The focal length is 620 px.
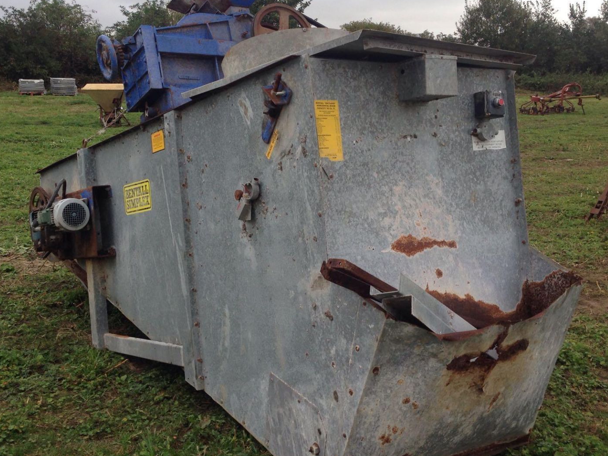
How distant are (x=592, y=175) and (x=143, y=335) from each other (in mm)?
9510

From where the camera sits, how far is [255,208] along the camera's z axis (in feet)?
8.97

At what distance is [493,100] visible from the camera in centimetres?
277

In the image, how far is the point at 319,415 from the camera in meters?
2.44

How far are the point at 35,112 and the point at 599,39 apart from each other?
33.5 metres

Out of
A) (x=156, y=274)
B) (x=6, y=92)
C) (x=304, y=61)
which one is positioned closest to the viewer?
(x=304, y=61)

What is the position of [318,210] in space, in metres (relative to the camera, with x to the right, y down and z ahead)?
(0.05, -0.07, 2.34)

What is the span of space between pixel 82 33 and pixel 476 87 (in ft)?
103

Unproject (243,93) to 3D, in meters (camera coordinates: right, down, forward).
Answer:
(-0.26, -0.59, 2.70)

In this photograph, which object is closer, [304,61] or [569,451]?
[304,61]

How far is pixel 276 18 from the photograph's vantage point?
14.3 feet

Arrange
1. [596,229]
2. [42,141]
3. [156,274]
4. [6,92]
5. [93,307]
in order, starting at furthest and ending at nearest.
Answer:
[6,92] > [42,141] > [596,229] > [93,307] > [156,274]

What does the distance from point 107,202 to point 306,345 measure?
7.56 ft

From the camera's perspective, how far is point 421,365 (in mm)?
2288

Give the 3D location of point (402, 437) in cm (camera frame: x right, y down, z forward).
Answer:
(38, 81, 244)

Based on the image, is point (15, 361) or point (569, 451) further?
point (15, 361)

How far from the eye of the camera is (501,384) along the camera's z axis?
8.55 ft

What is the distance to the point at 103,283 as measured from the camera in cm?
450

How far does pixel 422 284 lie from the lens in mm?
2557

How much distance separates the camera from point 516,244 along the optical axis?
2916mm

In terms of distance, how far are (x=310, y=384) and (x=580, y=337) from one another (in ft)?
9.31

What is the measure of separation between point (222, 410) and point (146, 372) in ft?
2.58

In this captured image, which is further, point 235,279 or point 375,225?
point 235,279
